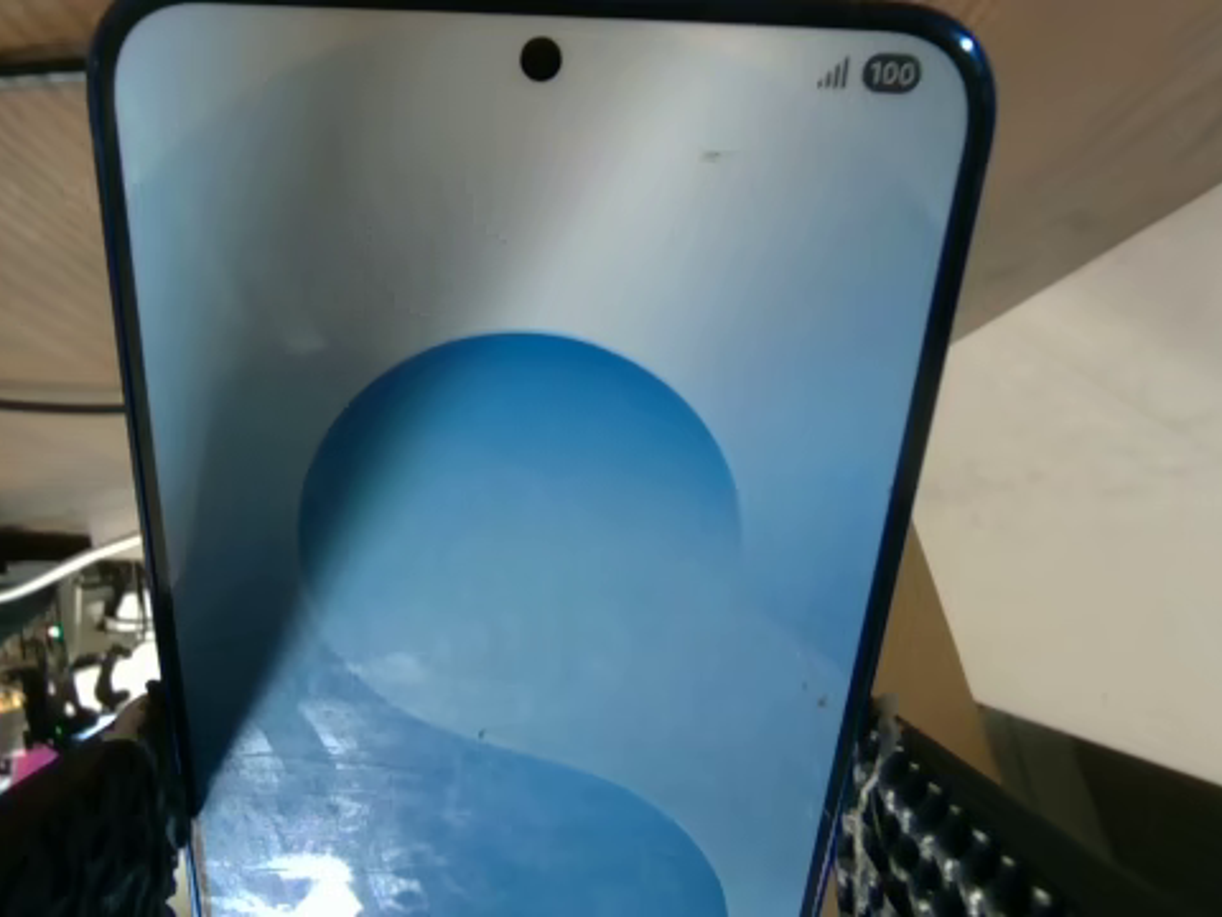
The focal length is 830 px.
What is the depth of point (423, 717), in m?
0.087
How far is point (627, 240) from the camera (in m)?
0.071
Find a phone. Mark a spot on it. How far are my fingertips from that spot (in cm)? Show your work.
Where the fingertips would meet: pixel (510, 752), depth ≈ 9.5 cm
Phone: pixel (538, 243), depth ≈ 7.1 cm
Ahead = object depth - fingertip depth = 7.1 - 9.5 = -2.4 cm
Right of the fingertips ≈ 0.3 cm
Down from the fingertips ≈ -5.2 cm
Total distance = √(ahead² + right² + down²) = √((-2.4)² + 0.3² + (-5.2)²) = 5.7 cm
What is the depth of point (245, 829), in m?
0.091
